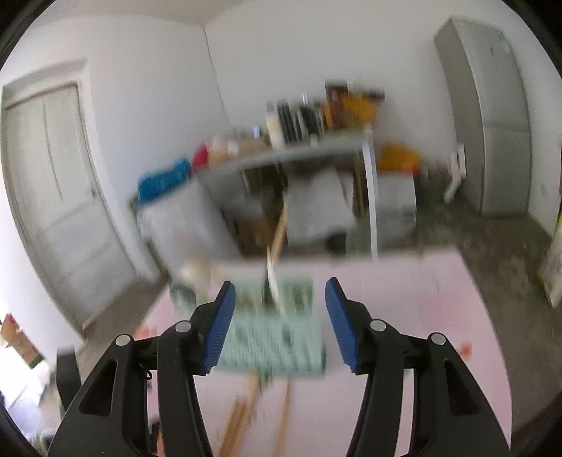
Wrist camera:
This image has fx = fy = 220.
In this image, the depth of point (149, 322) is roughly 0.4 m.
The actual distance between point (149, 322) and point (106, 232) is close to 1.5 m.
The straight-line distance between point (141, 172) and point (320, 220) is 1.5 m.
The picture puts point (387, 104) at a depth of 1.6 m.
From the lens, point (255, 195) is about 1.6 m away.
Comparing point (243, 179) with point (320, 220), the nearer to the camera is point (320, 220).
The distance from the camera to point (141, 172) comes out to 1.5 m.
